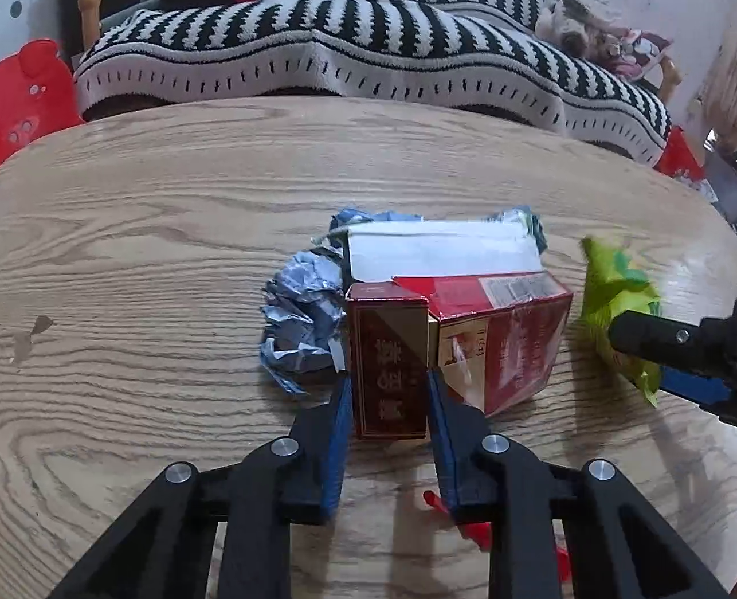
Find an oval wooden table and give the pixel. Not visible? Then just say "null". [126, 265]
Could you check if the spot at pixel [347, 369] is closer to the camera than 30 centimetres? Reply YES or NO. YES
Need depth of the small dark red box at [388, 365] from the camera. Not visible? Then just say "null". 11.7 centimetres
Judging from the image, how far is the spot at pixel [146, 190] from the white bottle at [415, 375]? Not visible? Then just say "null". null
